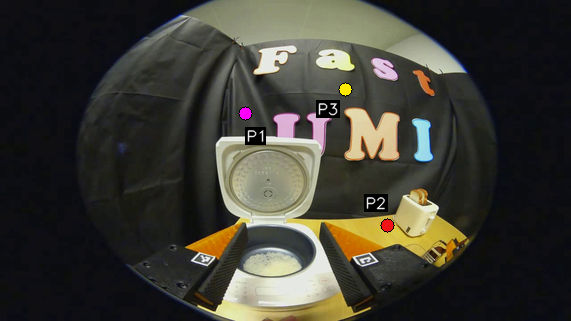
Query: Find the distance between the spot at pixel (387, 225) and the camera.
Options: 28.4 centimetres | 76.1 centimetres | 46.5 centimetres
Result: 46.5 centimetres
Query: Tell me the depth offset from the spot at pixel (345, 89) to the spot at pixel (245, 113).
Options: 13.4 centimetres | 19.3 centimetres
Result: 13.4 centimetres
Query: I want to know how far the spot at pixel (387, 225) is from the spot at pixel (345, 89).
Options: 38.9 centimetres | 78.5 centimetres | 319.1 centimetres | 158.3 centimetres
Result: 78.5 centimetres
